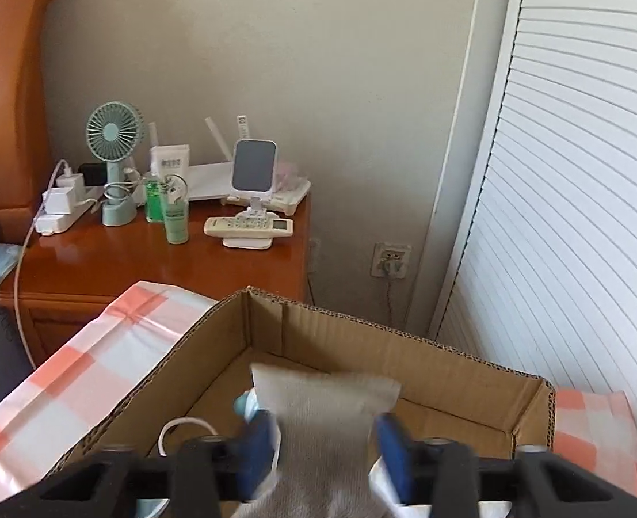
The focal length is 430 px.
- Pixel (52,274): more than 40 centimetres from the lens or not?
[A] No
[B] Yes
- B
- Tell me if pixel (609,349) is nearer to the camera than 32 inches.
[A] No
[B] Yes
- B
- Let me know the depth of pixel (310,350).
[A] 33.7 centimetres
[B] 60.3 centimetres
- A
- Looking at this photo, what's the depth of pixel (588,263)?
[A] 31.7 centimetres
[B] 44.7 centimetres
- B
